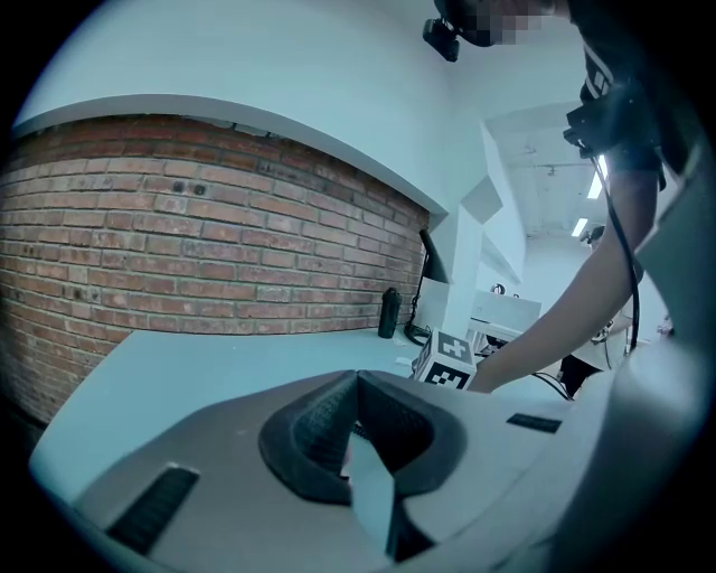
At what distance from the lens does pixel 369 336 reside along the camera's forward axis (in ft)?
2.269

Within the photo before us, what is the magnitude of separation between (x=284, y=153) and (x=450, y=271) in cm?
90.3

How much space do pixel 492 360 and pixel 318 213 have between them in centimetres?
63.3

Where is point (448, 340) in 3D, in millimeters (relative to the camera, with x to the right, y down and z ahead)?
(129, 81, 217)

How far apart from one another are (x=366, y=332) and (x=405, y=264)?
41.2cm

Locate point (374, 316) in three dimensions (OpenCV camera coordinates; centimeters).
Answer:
(8.1, 15.4, 79.7)

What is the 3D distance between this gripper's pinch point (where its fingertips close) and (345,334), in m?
0.585

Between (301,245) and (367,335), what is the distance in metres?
0.442

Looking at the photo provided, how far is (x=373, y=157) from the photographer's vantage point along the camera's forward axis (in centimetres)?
50.7

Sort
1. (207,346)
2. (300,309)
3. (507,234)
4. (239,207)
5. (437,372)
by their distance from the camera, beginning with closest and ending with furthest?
(437,372)
(207,346)
(239,207)
(300,309)
(507,234)

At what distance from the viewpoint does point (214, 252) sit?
1.349 ft

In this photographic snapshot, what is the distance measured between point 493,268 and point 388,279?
222.4 cm

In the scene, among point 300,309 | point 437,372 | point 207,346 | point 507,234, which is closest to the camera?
point 437,372

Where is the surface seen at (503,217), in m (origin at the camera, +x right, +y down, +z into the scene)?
(1.758, -0.797, 1.578)

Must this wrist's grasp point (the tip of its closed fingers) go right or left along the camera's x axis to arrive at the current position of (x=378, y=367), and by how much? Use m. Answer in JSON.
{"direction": "right", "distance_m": 0.054}

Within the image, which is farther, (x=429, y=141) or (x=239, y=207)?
(x=429, y=141)

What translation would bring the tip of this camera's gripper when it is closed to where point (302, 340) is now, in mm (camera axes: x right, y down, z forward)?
(-195, 141, 438)

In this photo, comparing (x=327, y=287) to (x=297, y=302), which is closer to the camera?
(x=297, y=302)

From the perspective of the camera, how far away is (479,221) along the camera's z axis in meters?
0.954

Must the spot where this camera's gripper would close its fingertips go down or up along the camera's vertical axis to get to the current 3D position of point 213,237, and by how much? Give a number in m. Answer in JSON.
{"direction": "up", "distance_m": 0.190}

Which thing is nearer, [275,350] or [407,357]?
[275,350]

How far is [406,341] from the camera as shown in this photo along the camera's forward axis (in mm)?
683

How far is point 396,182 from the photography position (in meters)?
0.646

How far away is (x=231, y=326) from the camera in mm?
463

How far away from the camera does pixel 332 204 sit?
600 mm

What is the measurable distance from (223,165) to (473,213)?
1.248 metres

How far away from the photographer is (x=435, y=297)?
34.41 inches
